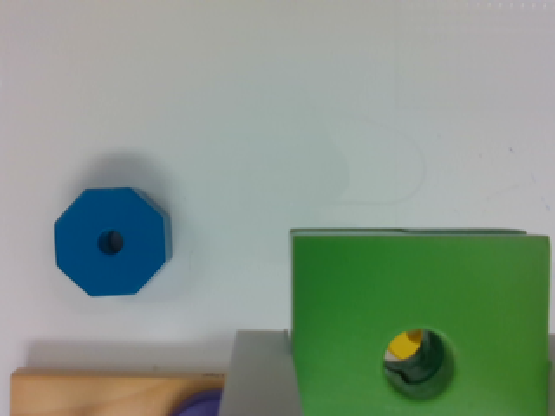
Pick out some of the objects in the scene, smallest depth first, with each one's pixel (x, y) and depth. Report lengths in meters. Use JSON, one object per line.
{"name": "wooden board", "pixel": [35, 392], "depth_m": 0.356}
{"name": "blue octagonal block", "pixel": [110, 241], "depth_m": 0.366}

